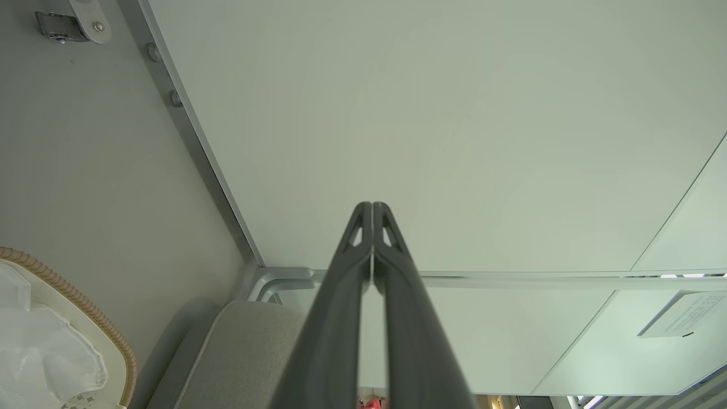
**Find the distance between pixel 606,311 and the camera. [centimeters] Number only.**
83.2

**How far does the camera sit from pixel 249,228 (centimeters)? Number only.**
78.4

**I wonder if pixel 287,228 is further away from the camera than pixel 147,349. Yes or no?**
Yes

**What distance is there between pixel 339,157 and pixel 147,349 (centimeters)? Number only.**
56.4

